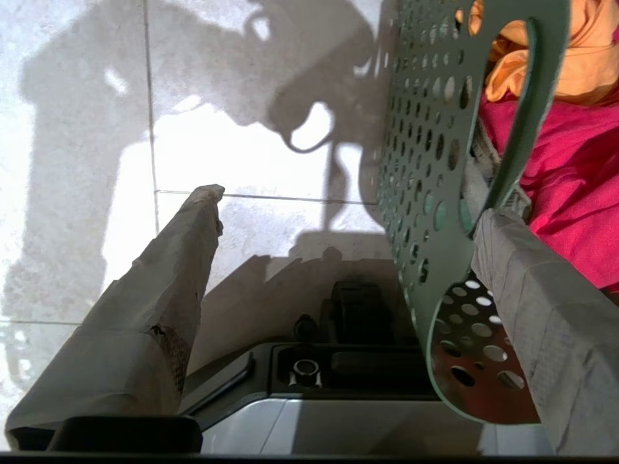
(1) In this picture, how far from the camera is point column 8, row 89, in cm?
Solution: approximately 51.2cm
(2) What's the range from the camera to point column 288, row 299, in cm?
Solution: approximately 63.2cm
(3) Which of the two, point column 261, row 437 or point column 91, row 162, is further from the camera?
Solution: point column 91, row 162
